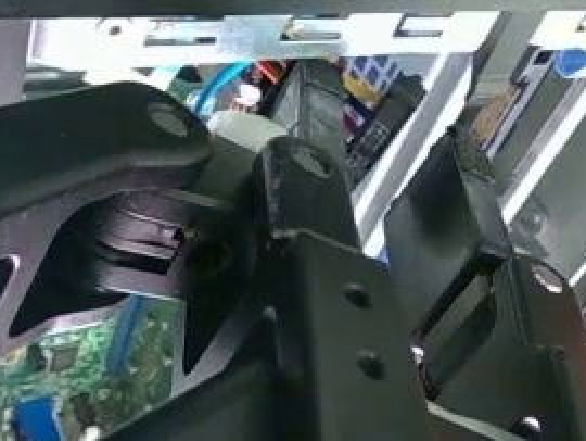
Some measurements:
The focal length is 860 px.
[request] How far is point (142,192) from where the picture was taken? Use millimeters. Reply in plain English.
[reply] Point (142,192) sits about 110mm away.
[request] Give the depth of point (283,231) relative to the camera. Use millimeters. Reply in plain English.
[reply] I'd say 108mm.
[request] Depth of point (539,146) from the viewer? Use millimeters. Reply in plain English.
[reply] Around 231mm.
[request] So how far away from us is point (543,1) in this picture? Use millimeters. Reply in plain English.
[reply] Point (543,1) sits about 147mm away.
